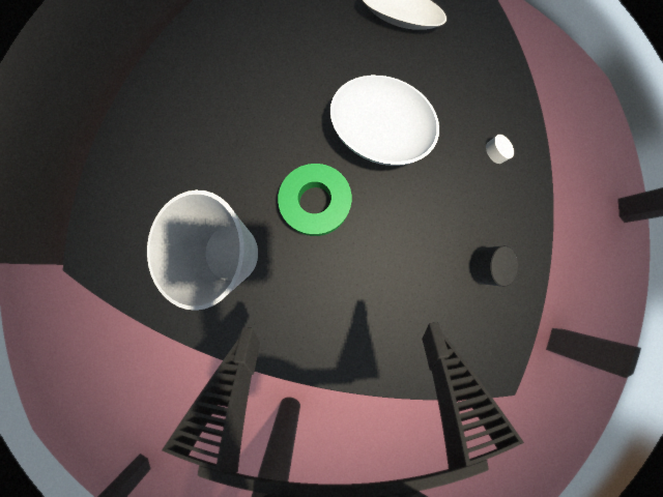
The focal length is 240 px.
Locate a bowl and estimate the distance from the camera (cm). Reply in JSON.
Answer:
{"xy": [384, 120], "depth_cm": 24.2}

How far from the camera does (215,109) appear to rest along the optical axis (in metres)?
0.242

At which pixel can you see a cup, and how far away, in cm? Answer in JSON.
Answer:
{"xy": [199, 250], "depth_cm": 21.7}

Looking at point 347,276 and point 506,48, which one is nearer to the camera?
point 347,276

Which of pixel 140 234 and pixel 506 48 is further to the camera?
pixel 506 48

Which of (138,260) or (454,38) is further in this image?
(454,38)

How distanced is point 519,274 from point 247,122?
1.293 feet

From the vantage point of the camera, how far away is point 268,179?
238mm

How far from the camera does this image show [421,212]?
0.791ft

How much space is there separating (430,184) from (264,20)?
0.387 meters

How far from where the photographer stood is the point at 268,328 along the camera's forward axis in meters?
0.230

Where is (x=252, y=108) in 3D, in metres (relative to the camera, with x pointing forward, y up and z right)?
(0.243, 0.172, -0.097)

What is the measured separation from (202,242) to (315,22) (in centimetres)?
37.6

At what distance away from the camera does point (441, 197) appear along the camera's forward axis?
0.243 meters

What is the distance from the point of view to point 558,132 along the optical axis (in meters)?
1.007

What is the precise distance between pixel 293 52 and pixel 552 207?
1.481 ft

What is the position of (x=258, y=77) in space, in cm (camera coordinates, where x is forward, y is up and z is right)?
(24.6, 22.8, -9.7)

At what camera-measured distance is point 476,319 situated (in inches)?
9.30

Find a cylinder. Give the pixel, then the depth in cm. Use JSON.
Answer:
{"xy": [494, 265], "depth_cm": 19.9}

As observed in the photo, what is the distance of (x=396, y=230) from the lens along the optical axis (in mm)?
239
